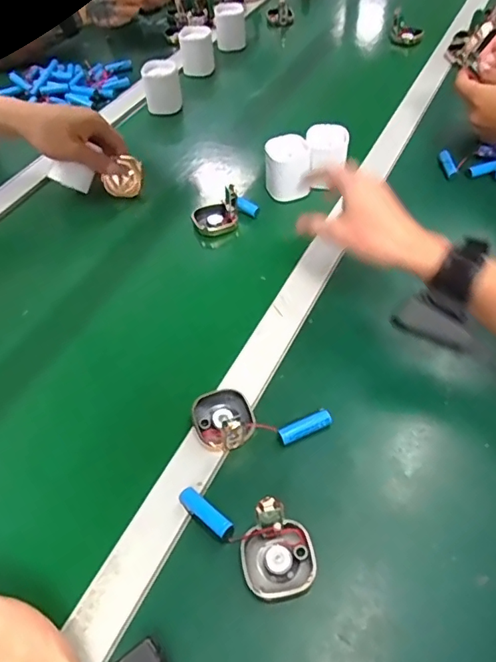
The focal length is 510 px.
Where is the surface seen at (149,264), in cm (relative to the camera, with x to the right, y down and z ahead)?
(-12.7, -8.6, 66.5)

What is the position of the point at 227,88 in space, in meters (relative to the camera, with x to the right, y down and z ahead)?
(-0.039, -0.460, 0.973)

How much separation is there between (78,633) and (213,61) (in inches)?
36.41

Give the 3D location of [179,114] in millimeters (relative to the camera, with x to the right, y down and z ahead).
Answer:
(-118, -372, 883)

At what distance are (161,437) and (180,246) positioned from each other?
10.70 inches

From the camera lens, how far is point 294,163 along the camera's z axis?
674 millimetres

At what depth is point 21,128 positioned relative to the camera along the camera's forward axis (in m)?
0.64

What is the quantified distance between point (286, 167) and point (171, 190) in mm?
180

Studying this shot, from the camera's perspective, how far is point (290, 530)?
40.5 centimetres

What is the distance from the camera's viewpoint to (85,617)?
381 millimetres

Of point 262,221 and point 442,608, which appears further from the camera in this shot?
point 262,221

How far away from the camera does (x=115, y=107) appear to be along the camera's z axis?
2.880 feet

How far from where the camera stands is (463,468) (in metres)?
0.45

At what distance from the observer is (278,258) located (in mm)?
632

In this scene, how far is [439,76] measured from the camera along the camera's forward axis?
2.928ft

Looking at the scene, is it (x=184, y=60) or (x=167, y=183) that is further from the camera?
(x=184, y=60)

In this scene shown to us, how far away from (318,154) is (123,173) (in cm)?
26.4

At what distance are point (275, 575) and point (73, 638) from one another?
0.506 ft

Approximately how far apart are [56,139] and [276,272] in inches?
12.95

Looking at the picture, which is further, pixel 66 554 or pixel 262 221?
pixel 262 221

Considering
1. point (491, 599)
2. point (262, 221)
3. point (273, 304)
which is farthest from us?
point (262, 221)

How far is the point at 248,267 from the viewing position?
24.78 inches

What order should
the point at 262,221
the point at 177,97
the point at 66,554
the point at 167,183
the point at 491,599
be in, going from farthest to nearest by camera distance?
the point at 177,97
the point at 167,183
the point at 262,221
the point at 66,554
the point at 491,599
